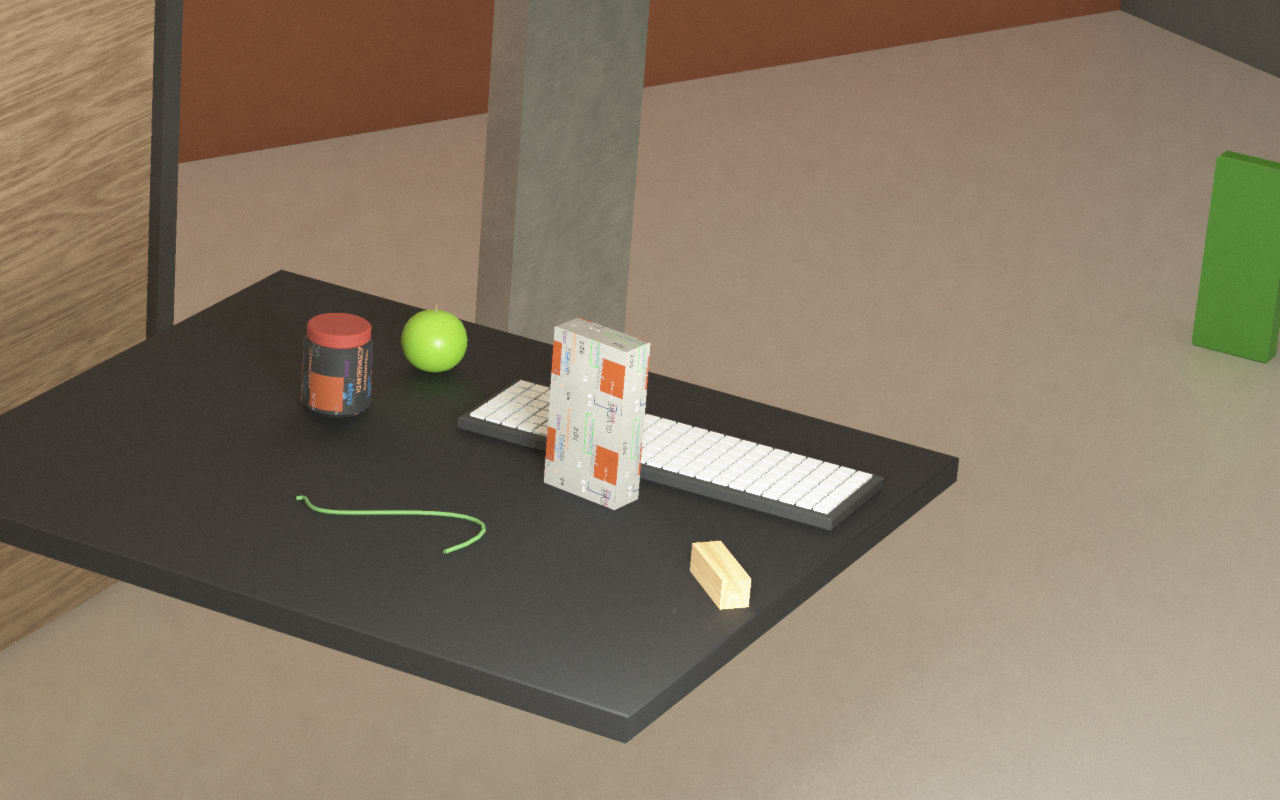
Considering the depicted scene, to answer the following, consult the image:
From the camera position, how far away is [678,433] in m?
4.25

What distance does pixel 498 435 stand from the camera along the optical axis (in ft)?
13.92

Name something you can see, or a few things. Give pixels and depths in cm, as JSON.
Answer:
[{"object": "box", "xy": [596, 413], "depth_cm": 408.1}, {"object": "keyboard", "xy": [698, 461], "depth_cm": 418.9}]

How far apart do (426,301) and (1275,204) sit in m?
1.37

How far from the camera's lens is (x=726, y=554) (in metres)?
3.95

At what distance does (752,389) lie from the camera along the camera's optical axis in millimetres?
6284

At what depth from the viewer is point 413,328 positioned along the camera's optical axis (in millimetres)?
4370

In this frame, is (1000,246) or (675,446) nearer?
(675,446)

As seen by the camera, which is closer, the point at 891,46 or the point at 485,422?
the point at 485,422

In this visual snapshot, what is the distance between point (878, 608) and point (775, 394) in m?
0.75

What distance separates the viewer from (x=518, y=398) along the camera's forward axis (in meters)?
4.31

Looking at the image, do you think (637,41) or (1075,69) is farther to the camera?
(1075,69)

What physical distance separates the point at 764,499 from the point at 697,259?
2.69 metres

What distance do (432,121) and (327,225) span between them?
580mm

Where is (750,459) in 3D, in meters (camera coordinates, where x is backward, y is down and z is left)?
(-4.203, 0.062, -0.115)

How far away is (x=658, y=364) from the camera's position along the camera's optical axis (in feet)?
20.83

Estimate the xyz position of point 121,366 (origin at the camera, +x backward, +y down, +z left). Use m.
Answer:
(-4.351, -0.036, 0.557)

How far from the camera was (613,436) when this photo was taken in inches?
160.46
